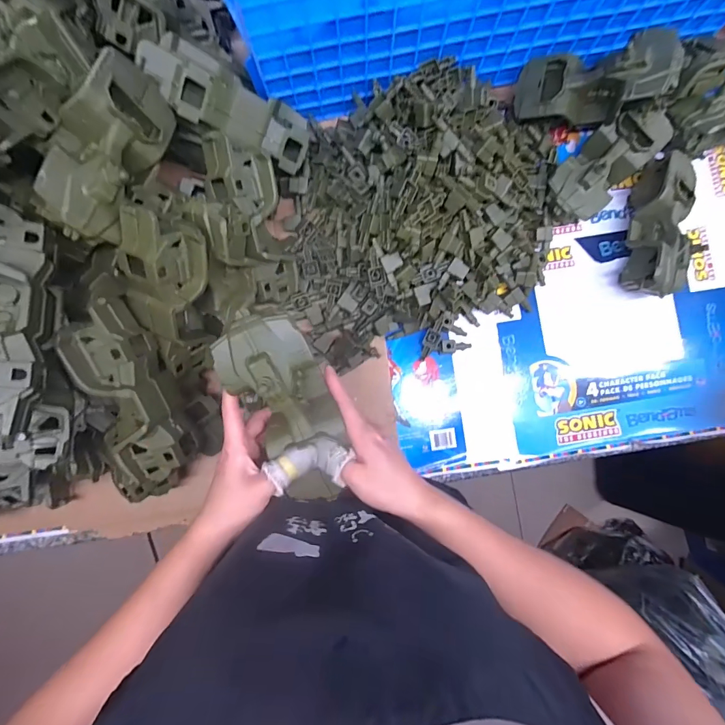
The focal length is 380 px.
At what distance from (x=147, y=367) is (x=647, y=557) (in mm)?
1273

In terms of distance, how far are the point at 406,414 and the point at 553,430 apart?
0.206m

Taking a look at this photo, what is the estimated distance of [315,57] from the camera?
440mm

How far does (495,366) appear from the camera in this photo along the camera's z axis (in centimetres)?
53.0

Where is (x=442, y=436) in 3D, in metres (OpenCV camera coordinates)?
(0.112, 0.104, 0.524)

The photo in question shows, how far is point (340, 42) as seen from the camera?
0.424 metres

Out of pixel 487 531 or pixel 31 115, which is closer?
pixel 487 531

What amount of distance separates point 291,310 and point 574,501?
46.00 inches

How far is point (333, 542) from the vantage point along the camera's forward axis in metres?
0.275

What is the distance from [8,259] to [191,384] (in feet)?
0.640

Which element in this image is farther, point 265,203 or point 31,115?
point 265,203

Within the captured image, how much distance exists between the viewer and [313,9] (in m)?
0.385

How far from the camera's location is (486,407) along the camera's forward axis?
52.7 cm

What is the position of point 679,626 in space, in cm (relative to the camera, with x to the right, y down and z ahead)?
(64.8, 54.0, 73.6)

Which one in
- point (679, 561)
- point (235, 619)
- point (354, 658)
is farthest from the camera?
point (679, 561)

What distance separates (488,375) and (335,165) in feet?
1.131

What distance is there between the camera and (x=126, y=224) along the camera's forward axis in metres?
0.370

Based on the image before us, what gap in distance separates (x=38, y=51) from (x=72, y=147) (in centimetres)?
8.4

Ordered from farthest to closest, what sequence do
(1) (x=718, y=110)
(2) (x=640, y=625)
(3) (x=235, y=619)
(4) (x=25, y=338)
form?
(1) (x=718, y=110) > (4) (x=25, y=338) > (2) (x=640, y=625) > (3) (x=235, y=619)

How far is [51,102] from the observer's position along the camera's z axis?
0.362 meters

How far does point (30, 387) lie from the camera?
1.050ft

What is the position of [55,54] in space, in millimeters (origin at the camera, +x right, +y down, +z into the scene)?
(-283, -285, 378)

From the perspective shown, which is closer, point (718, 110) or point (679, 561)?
point (718, 110)
